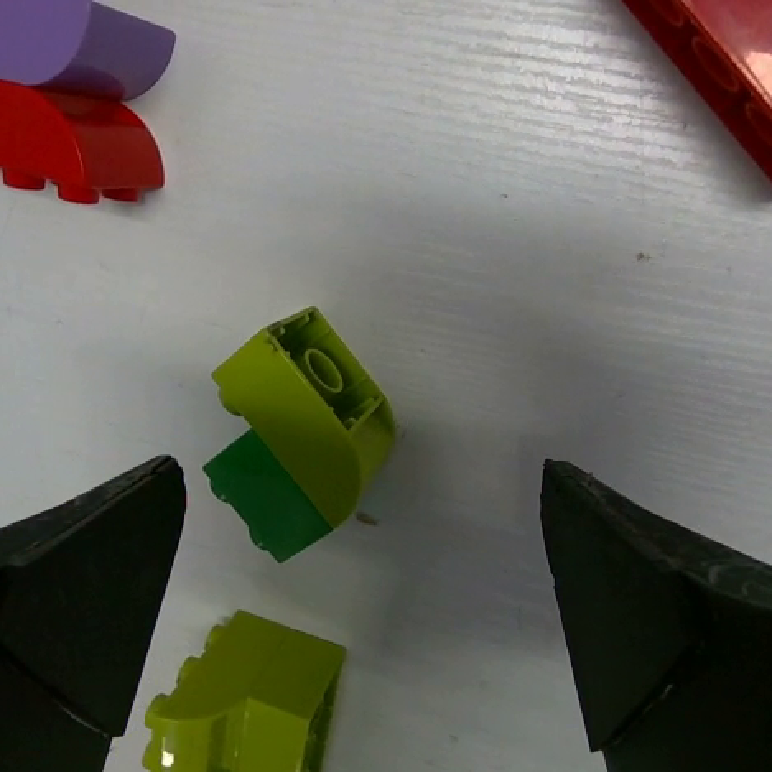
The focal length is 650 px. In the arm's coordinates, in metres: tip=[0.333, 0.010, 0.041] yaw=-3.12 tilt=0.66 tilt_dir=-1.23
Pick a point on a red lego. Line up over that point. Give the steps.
Red lego: pixel (83, 144)
Going straight down, the gripper lands at: (359, 473)
Gap right in the picture ~ -0.064 m
Gap up in the picture ~ 0.072 m
Picture right, in the arm's axes = (cos(yaw), sin(yaw)) = (cos(-3.12), sin(-3.12)) = (-1.000, -0.022)
Picture up, in the arm's axes = (-sin(yaw), cos(yaw)) = (0.022, -1.000)
Move = gap right * picture right + gap up * picture up = -0.064 * (-1.000, -0.022) + 0.072 * (0.022, -1.000) = (0.066, -0.071) m
Target = tip + move = (0.333, 0.010) + (0.066, -0.071) = (0.399, -0.061) m
Distance to move = sqrt(0.066**2 + (-0.071)**2) = 0.097 m
Lined up before moving (within 0.02 m)? 0.097 >= 0.02, so no
